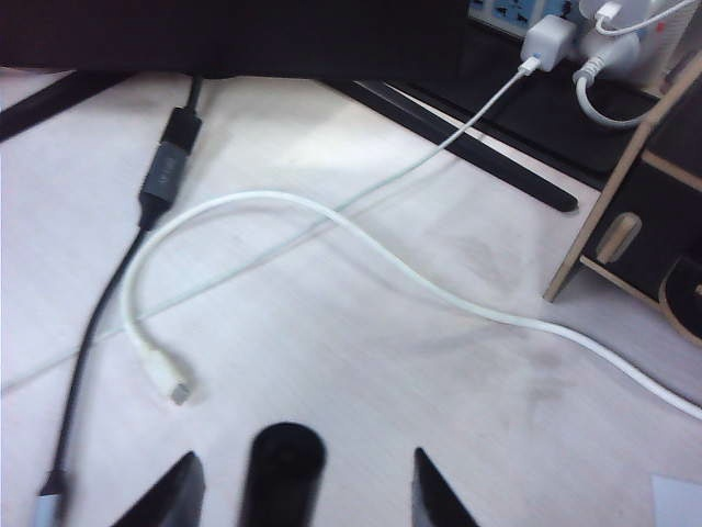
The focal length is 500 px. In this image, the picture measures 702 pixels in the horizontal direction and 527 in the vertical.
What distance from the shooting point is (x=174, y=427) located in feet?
0.772

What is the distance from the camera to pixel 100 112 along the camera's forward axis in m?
0.369

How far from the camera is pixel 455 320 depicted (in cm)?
26.6

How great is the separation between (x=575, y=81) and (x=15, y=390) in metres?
0.388

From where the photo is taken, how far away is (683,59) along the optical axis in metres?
0.345

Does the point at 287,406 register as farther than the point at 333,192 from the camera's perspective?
No

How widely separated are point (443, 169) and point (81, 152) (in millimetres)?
247

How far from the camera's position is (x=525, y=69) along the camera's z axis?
0.370m

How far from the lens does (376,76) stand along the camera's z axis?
0.304 metres

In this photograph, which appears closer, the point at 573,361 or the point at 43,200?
the point at 573,361

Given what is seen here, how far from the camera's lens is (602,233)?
0.704 ft

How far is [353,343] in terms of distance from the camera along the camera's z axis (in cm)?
25.9

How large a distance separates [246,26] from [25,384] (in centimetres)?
22.2

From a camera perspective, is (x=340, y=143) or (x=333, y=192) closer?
(x=333, y=192)

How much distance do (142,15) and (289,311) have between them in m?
0.188

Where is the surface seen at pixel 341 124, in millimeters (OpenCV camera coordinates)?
(-11, -99, 359)

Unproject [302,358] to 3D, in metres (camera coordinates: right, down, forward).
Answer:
(-0.028, 0.049, 0.254)
